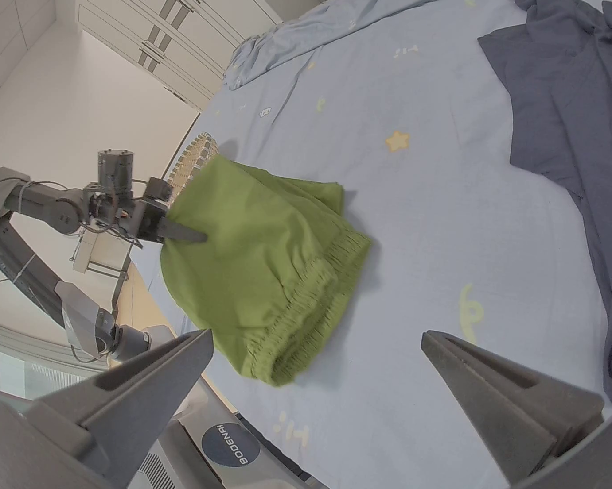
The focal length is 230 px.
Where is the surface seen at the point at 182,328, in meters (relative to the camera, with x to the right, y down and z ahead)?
(-0.261, 0.181, 0.445)

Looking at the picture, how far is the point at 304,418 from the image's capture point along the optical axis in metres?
0.23

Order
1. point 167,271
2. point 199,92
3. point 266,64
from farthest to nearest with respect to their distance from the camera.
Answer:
point 199,92 > point 266,64 > point 167,271

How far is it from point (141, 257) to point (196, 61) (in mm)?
1658

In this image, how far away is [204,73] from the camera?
156.1 cm

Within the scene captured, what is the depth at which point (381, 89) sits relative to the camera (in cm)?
33.4

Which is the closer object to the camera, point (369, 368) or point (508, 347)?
point (508, 347)

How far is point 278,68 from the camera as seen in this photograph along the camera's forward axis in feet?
2.25

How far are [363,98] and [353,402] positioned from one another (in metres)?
0.45

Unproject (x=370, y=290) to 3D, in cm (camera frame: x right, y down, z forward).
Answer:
(7.0, 5.0, 24.4)

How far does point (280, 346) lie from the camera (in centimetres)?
23.3

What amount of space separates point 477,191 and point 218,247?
0.32m

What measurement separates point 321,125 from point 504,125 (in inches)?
11.90

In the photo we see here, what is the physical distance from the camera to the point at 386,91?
0.33m

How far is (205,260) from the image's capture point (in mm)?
298

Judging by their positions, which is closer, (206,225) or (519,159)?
(519,159)

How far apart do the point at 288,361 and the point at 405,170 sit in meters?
0.27

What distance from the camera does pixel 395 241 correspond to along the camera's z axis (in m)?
0.24

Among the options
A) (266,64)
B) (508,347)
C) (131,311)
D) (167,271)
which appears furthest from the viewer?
(131,311)

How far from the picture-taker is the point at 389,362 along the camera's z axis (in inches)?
8.10

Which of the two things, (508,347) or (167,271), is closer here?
(508,347)

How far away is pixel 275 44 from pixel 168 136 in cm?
311.1

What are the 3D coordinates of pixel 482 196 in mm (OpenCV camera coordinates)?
(181, -46, 194)
